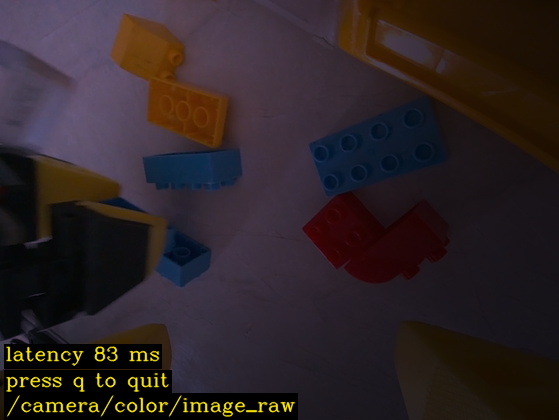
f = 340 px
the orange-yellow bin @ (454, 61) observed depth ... 12.4 centimetres
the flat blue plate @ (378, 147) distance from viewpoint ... 17.1 centimetres
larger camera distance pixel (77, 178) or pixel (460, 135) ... pixel (77, 178)
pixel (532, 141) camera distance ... 12.5 centimetres
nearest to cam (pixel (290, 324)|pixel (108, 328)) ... pixel (290, 324)
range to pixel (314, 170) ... 21.1 centimetres
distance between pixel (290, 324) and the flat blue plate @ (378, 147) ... 14.4 centimetres
